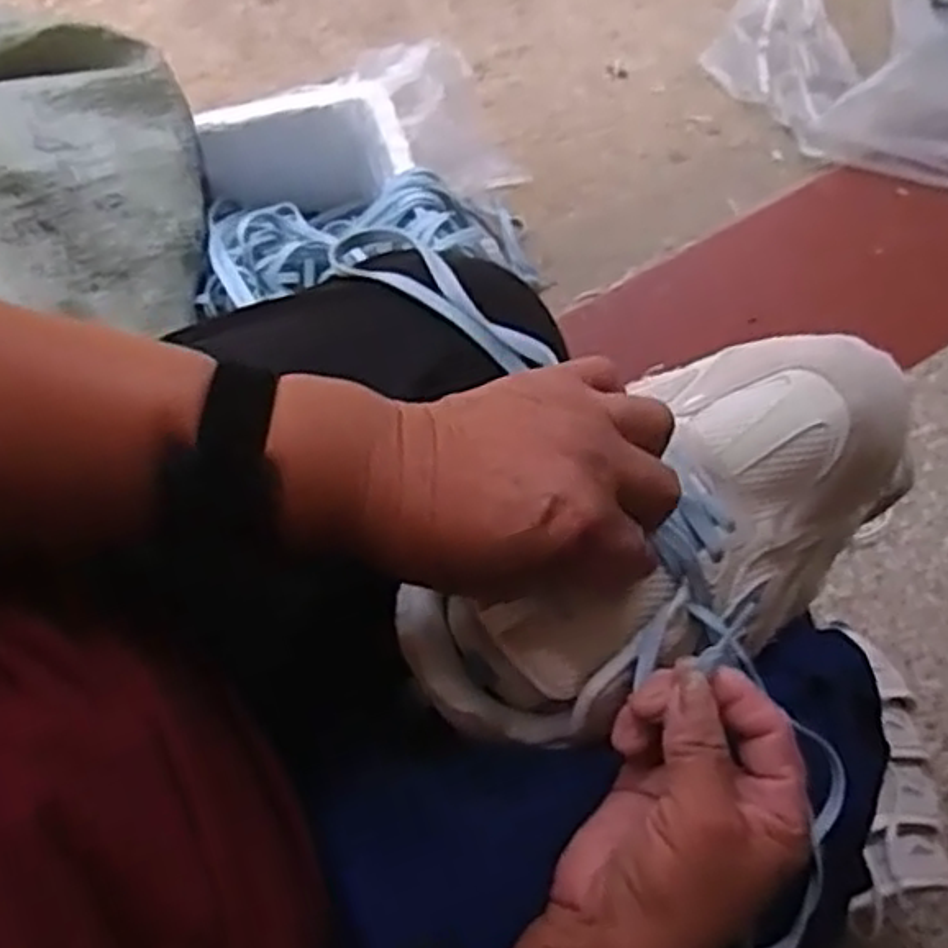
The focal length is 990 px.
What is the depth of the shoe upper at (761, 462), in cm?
41.4
